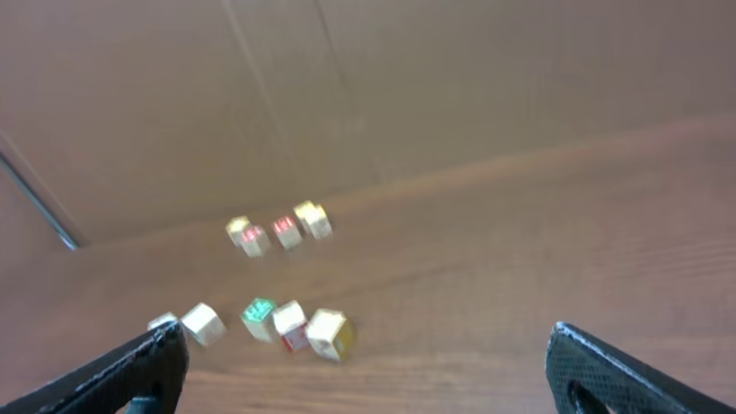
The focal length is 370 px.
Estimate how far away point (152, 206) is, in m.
0.819
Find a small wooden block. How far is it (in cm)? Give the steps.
Location: (290, 320)
Endpoints: (282, 306), (302, 347)
Size in the image = sqrt((302 - 282)^2 + (347 - 306)^2) = 46 px
Physical size ≈ 4.7 cm
Distance from the camera = focal length * physical size / size in the image = 370 * 4.7 / 46 = 37.8 cm
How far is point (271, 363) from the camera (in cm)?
37.5
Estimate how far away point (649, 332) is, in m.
0.277
